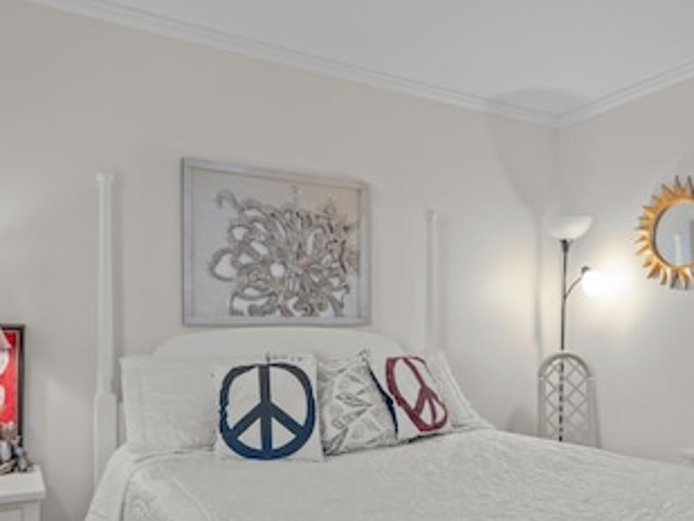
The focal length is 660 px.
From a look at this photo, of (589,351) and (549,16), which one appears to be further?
(589,351)

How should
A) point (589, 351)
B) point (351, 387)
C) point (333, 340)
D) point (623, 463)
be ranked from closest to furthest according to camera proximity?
point (623, 463) → point (351, 387) → point (333, 340) → point (589, 351)

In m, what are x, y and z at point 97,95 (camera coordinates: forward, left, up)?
(2.86, 0.98, 0.64)

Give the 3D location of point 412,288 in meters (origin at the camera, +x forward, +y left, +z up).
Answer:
(3.44, -0.35, -0.16)

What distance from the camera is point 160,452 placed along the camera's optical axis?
2.31 m

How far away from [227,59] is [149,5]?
1.26 feet

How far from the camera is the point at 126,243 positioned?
283cm

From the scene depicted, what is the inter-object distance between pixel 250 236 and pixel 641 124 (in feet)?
7.01

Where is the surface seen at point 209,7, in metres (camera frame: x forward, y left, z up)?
(2.87, 0.54, 1.00)

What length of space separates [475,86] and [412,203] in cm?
70

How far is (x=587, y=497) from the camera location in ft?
5.50

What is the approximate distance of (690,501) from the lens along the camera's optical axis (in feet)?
5.11

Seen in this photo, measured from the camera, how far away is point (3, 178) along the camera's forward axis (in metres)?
2.66

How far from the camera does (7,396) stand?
2527 millimetres

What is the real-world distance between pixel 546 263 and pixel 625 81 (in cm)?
108

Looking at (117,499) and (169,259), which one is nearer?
(117,499)

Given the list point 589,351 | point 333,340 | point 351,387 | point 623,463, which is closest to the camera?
point 623,463

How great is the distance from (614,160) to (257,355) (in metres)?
2.26

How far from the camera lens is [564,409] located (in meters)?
3.74

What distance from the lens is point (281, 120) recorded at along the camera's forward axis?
3.21 metres

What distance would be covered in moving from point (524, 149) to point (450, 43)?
1.06 m

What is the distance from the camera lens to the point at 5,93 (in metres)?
2.70

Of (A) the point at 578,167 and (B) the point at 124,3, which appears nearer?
(B) the point at 124,3
